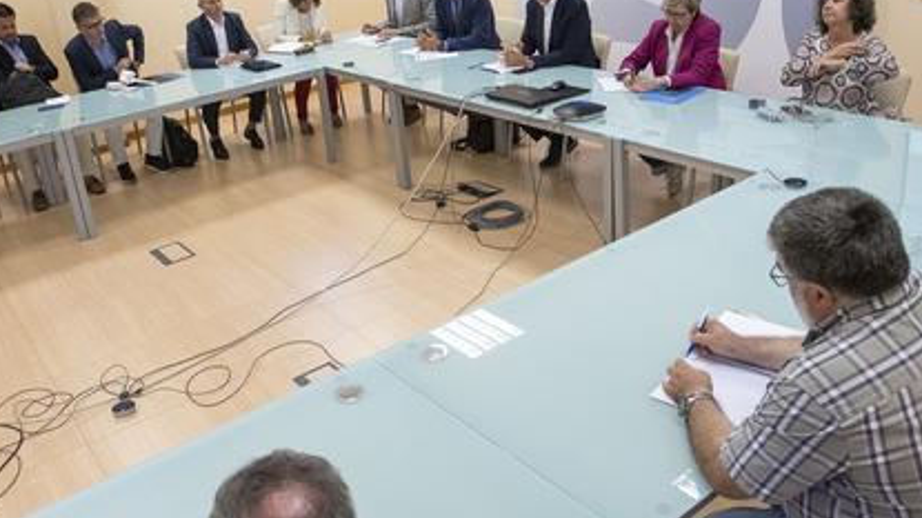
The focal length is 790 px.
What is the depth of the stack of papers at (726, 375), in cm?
166.3
